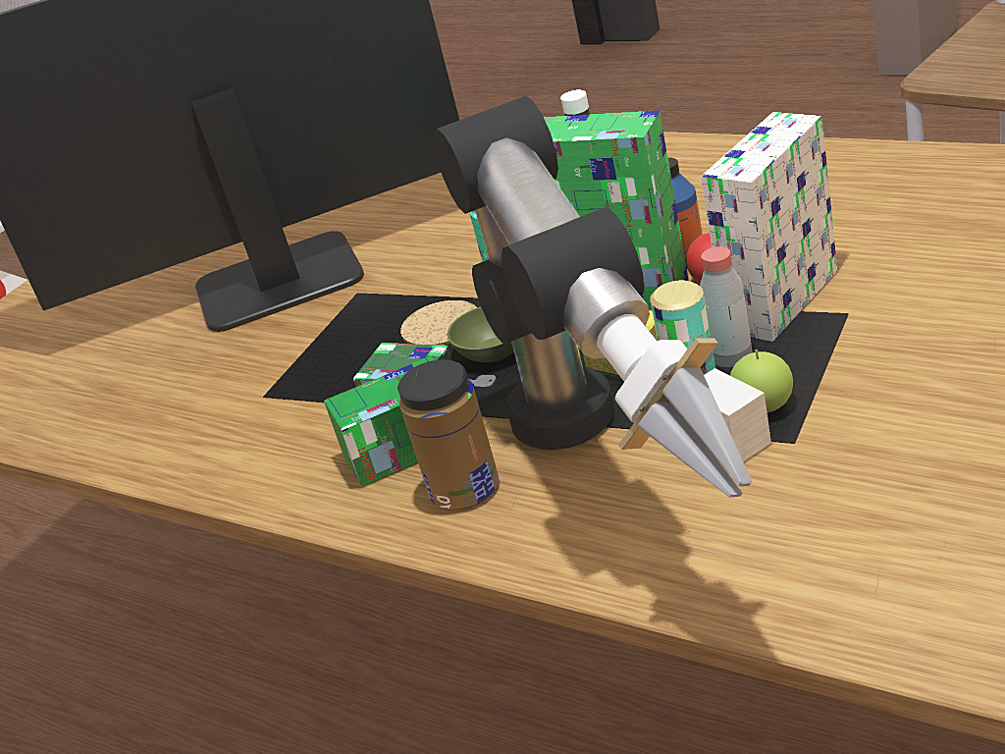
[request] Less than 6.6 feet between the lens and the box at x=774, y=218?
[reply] Yes.
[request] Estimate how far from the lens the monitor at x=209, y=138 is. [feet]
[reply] 5.6
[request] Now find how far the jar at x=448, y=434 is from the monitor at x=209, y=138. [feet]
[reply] 2.1
